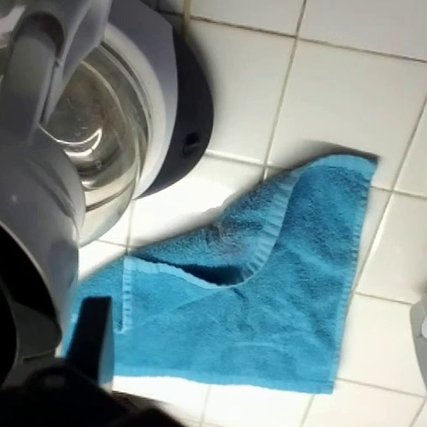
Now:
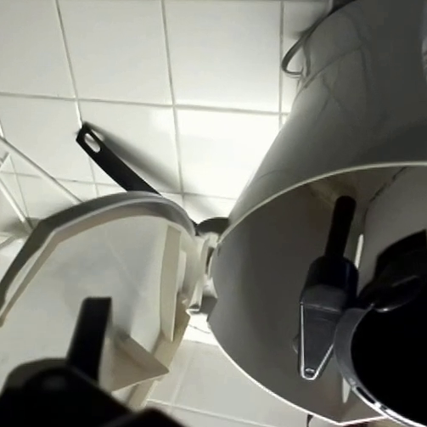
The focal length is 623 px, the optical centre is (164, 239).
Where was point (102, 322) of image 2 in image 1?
on the gripper
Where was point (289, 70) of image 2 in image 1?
out of view
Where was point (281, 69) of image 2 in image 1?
out of view
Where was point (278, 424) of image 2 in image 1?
out of view
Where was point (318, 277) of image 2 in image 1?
out of view
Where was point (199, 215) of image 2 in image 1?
out of view
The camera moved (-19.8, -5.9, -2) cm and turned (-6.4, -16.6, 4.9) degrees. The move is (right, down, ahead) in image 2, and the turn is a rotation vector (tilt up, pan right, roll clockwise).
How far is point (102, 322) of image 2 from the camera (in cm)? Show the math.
Same point in image 1: it moves with the camera, so can't triangulate
Depth ≈ 13.9 cm
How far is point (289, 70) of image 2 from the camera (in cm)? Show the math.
Same point in image 1: out of view, so can't triangulate
Depth ≈ 57.4 cm
